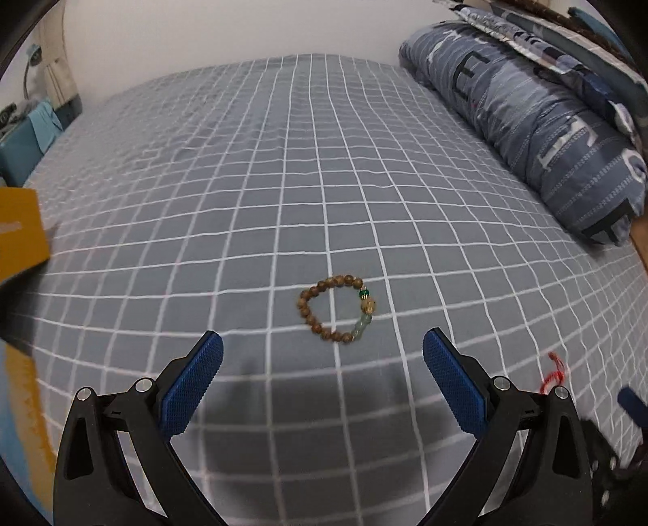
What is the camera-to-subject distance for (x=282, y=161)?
1.108 feet

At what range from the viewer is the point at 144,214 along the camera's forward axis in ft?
0.85

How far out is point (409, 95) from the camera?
56.2 cm

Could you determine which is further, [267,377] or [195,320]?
[195,320]

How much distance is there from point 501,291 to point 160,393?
0.925 ft

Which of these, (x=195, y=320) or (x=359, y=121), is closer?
(x=195, y=320)

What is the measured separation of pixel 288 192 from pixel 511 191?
39.8 centimetres

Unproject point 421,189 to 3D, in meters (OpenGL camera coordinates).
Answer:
(0.137, 0.105, -0.312)

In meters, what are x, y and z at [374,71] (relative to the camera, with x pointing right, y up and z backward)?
(0.172, 0.642, -0.624)

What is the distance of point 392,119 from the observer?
0.47 meters

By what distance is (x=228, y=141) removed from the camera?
0.38 m

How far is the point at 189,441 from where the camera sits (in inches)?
4.76

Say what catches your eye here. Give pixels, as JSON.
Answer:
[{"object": "bead bracelet", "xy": [338, 308]}]

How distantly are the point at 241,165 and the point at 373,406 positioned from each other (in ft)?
1.11

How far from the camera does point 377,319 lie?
190 millimetres

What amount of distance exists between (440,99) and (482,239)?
607 mm

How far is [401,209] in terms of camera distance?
0.919 ft

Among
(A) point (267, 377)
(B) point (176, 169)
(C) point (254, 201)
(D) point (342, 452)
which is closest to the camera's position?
(D) point (342, 452)
